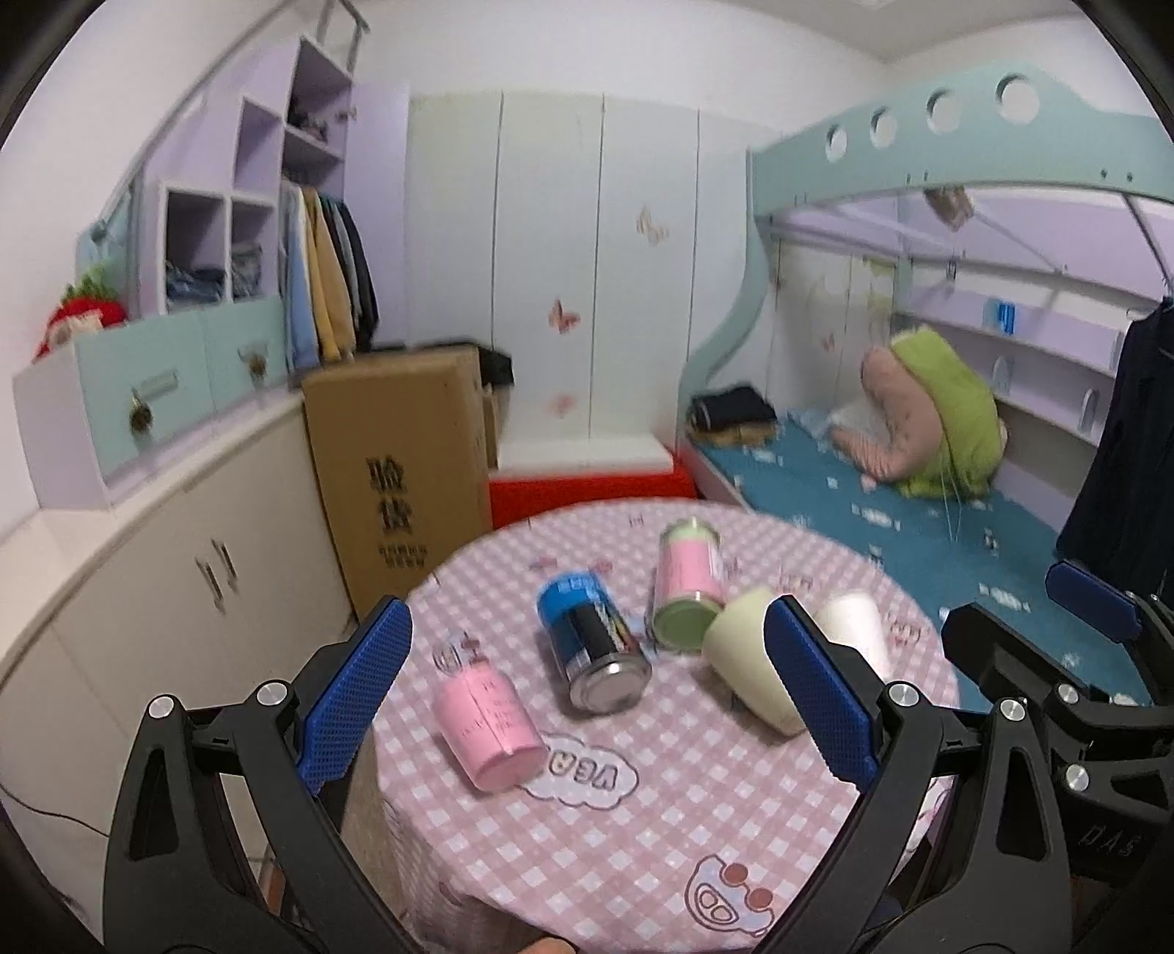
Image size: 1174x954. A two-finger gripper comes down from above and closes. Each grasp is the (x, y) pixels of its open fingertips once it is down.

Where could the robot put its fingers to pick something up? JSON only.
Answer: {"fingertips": [[533, 649], [640, 632]]}

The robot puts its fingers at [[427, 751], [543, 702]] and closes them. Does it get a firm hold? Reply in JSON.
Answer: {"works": true}

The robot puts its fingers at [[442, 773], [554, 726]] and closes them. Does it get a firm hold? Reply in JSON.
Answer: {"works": true}

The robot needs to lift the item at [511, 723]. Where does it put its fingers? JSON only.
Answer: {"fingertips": [[434, 751], [540, 708]]}

